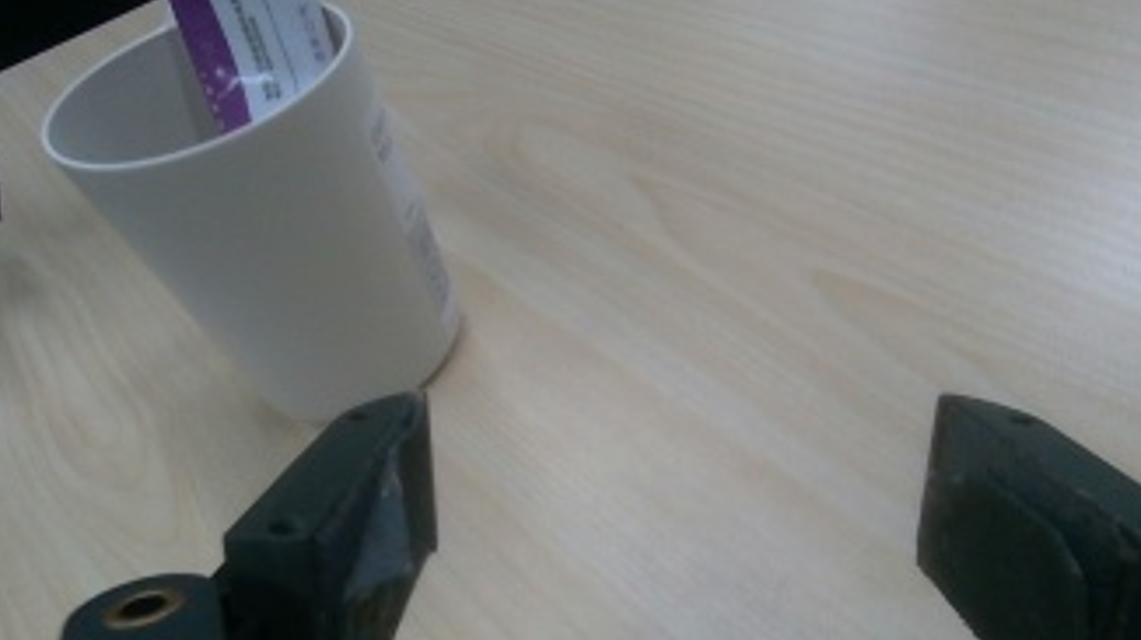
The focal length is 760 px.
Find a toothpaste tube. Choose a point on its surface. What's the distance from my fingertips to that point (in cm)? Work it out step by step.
Where the fingertips would meet: pixel (667, 432), depth ≈ 11.2 cm
Toothpaste tube: pixel (250, 19), depth ≈ 18.7 cm
Ahead = object depth − fingertip depth = 18.7 − 11.2 = 7.5 cm
Right of the fingertips ≈ -9.7 cm
Down from the fingertips ≈ -9.8 cm
Distance = √(ahead² + right² + down²) = √(7.5² + (-9.7)² + (-9.8)²) = 15.7 cm
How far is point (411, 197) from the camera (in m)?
0.211
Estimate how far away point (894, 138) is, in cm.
27.5
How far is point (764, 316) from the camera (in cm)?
23.0
